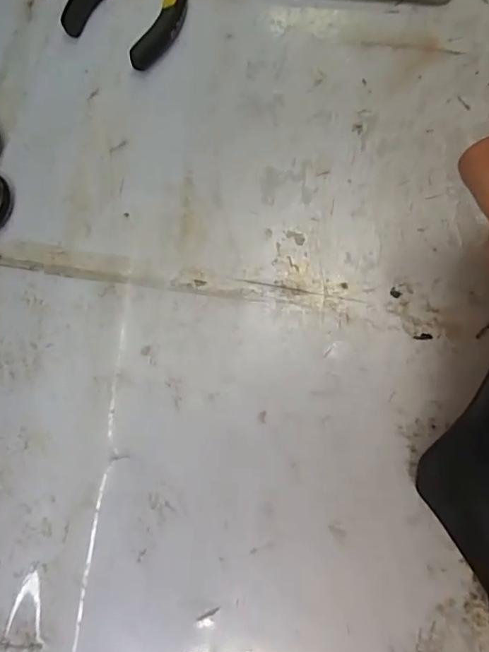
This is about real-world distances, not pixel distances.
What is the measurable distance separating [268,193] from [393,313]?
0.10m

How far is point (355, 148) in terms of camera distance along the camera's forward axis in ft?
1.01

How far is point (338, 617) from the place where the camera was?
0.26 meters

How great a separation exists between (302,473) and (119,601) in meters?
0.11

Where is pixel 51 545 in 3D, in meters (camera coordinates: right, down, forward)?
(-0.097, 0.108, 0.260)

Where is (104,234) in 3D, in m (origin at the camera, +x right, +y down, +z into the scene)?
(-0.083, -0.057, 0.294)

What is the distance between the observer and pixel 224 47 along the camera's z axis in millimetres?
319

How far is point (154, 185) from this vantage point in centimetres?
30.1

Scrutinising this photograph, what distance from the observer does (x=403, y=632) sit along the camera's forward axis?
0.26 m

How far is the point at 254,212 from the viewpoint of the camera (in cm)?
29.8

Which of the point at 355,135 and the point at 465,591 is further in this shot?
the point at 355,135

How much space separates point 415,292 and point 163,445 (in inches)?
6.45

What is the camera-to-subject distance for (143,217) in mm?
296

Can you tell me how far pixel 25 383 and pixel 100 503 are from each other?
7.6 centimetres

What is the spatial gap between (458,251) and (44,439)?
0.26m

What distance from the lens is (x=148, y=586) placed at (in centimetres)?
25.6

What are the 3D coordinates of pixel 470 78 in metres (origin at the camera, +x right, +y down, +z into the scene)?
(0.148, -0.164, 0.317)

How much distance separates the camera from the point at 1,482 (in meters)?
0.27

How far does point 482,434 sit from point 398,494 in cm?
5.7

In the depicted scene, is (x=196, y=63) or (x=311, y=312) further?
(x=196, y=63)
